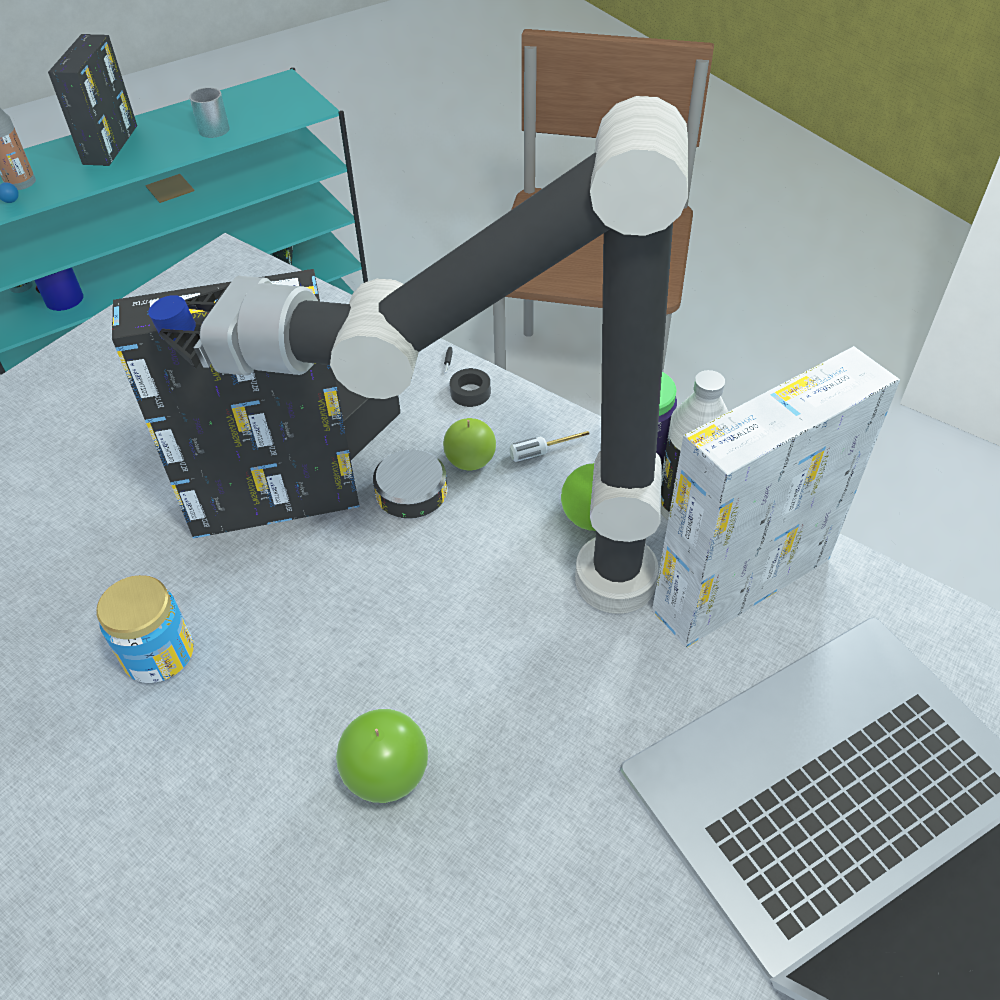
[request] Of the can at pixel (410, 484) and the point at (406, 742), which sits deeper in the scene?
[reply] can at pixel (410, 484)
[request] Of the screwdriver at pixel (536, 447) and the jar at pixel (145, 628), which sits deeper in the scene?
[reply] screwdriver
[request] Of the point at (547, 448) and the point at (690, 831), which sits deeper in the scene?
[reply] point at (547, 448)
